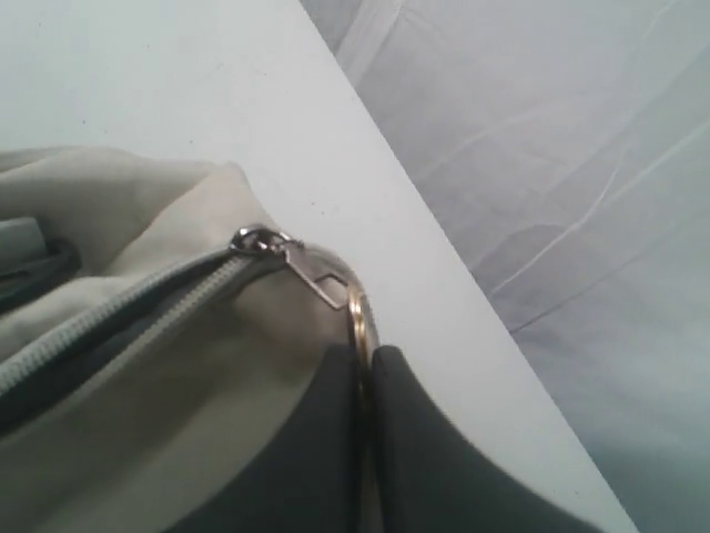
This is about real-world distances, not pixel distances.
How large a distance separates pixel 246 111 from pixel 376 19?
278 millimetres

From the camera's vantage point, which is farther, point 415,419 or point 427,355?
point 427,355

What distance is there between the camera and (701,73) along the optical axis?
43.1 cm

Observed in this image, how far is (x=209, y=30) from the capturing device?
0.545 metres

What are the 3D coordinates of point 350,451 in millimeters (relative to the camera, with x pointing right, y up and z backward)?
(-1, -31, -83)

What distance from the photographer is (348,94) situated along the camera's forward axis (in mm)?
601

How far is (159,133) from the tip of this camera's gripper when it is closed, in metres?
0.380

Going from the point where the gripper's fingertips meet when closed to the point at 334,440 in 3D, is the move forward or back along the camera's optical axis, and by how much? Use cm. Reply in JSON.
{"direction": "back", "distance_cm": 4.0}

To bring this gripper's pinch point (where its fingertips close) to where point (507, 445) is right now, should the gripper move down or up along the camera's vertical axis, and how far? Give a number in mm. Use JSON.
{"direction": "down", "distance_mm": 125}

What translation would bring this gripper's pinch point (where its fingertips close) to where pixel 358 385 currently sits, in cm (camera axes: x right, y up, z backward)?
(-0.1, 0.7, 1.9)

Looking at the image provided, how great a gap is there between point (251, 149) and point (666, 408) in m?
0.434

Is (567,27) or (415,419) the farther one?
(567,27)

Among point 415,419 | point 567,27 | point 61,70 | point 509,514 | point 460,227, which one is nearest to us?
point 509,514

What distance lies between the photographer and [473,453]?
0.076 metres

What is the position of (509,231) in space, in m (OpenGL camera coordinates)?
(0.168, 0.012, -0.592)

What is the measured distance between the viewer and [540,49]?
53.2cm

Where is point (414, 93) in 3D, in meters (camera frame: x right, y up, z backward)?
(0.073, 0.181, -0.665)

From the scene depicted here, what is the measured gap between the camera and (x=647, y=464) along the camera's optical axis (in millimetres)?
514

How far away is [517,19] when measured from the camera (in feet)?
1.791

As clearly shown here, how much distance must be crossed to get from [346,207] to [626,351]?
29.3 cm

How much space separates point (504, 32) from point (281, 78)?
9.09 inches

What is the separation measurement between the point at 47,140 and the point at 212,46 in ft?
0.667

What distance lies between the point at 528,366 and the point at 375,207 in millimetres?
202

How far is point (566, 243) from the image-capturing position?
21.42 inches

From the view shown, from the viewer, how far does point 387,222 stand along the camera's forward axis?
0.516 metres

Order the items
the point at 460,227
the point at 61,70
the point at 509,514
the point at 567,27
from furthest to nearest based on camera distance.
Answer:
the point at 460,227 → the point at 567,27 → the point at 61,70 → the point at 509,514

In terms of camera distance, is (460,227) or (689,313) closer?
(689,313)
